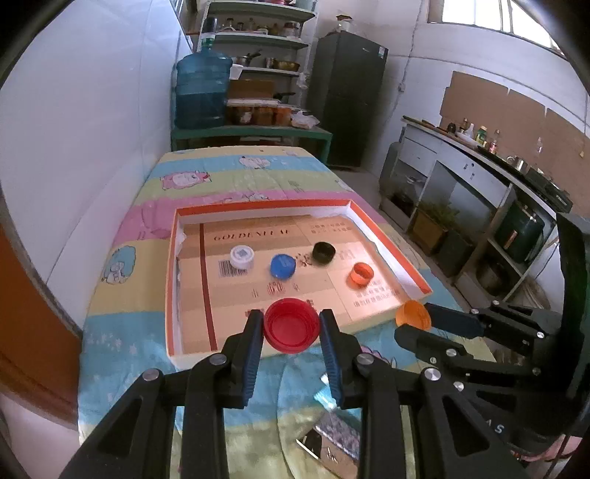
<question>Depth to the tray at column 379, row 240, please. [inches]</question>
<answer>13.2</answer>
<question>Which one's further back, pixel column 243, row 81 or pixel column 300, row 266?</question>
<answer>pixel column 243, row 81</answer>
<question>From this vantage point, how far off is pixel column 440, row 131 in inches?</question>
<answer>37.3</answer>
